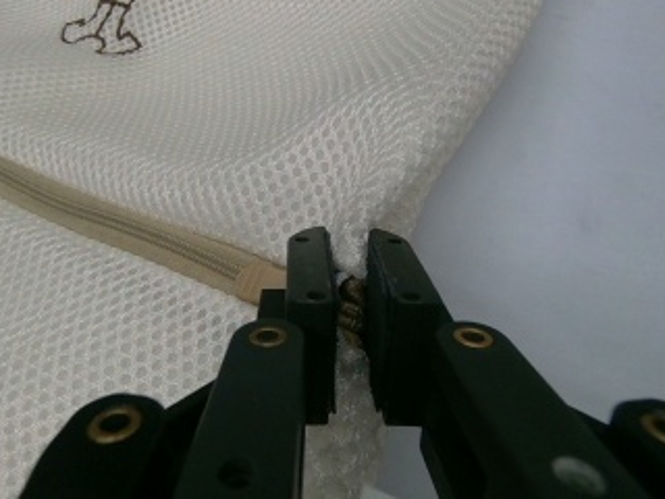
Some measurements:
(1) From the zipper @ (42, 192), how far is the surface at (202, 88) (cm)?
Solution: ~7 centimeters
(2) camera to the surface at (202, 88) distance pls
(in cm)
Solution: ~18 centimeters
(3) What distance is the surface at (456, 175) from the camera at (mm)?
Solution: ~155 millimeters
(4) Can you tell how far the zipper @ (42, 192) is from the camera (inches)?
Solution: ~6 inches
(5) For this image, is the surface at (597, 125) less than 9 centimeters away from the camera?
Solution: No
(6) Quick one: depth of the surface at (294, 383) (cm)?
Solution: ~6 centimeters
